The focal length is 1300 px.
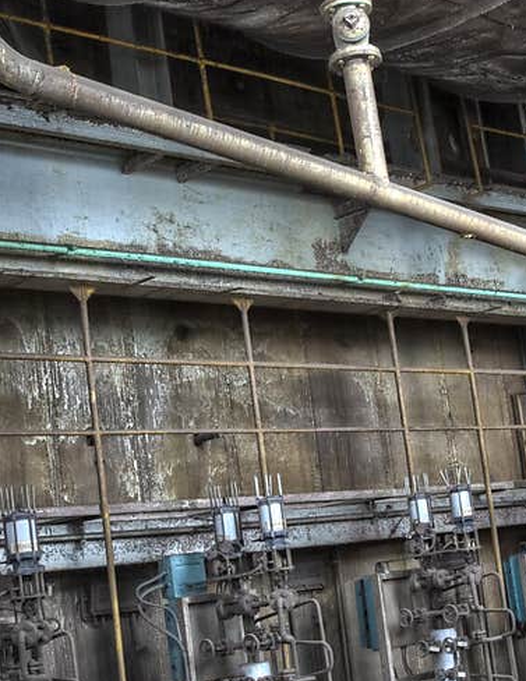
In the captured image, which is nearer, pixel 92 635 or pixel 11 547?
pixel 11 547

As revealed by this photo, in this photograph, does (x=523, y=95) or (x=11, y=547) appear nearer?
(x=11, y=547)

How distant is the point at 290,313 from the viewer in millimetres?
11391

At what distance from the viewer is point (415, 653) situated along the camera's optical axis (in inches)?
446

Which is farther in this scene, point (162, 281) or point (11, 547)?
point (162, 281)

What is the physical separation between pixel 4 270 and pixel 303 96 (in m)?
3.88

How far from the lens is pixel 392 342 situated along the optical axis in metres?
11.0

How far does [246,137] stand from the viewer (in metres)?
6.72

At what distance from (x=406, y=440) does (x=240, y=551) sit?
2094mm

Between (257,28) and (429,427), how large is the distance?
5075 millimetres

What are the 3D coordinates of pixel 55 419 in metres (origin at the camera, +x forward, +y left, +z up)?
(9.57, 1.53, -0.57)

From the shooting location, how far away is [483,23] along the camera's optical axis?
27.1 ft

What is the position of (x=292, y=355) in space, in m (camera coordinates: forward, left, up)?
(11.32, -0.25, -0.12)

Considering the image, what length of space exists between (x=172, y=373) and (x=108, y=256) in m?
1.76

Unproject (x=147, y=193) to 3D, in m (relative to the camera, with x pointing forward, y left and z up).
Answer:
(9.61, 0.87, 1.10)

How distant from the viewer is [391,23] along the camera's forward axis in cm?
802

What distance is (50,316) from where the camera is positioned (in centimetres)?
971

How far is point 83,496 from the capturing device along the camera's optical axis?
967 centimetres

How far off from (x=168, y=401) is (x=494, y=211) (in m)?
3.81

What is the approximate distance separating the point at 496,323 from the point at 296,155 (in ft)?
20.5

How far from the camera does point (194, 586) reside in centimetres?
907
